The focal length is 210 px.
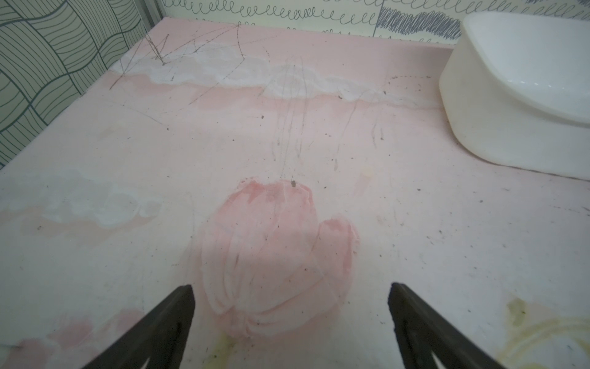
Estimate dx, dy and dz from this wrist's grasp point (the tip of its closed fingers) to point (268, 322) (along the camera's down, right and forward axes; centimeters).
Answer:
(2.5, -1.3, 2.2)

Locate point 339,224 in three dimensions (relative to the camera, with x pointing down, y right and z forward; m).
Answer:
(0.030, 0.034, 0.150)

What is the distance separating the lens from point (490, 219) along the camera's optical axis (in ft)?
0.52

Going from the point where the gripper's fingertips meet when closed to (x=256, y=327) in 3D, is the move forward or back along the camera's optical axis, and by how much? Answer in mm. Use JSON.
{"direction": "forward", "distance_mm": 20}

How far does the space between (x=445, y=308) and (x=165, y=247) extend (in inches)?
7.08

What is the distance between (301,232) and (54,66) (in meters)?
0.33

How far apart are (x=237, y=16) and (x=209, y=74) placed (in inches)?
6.64

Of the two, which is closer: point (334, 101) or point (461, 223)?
point (461, 223)

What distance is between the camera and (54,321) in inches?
4.50

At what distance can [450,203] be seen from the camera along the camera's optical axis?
0.16 meters

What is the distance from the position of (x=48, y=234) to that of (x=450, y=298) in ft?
0.87

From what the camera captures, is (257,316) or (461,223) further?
(461,223)

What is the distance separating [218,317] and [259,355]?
0.096 ft

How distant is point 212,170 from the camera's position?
0.17 meters

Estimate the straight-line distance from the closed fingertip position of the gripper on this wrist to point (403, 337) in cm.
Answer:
4.9

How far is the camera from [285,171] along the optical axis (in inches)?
6.81

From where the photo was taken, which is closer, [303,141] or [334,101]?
[303,141]

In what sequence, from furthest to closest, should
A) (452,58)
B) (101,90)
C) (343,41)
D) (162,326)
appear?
(343,41)
(101,90)
(452,58)
(162,326)

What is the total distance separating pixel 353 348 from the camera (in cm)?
11.2

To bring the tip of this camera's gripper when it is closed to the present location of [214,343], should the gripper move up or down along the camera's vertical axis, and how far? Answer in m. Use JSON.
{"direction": "down", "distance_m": 0.032}

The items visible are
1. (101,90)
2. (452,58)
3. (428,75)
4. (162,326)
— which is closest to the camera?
(162,326)

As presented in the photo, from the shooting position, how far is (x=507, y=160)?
179 millimetres

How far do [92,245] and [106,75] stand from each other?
0.724ft

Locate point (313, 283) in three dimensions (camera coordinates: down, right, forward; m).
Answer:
(0.060, 0.014, 0.129)

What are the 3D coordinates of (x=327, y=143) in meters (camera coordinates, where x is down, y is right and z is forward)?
(-0.032, 0.033, 0.192)

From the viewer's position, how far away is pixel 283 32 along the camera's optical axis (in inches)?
12.51

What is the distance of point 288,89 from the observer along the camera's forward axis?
0.23m
